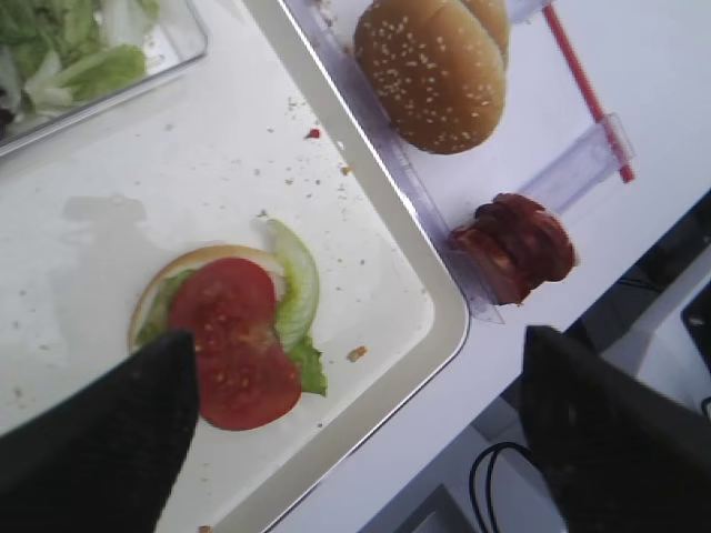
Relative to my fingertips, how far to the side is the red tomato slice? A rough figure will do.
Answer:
6 centimetres to the left
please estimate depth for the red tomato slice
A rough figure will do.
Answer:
27 centimetres
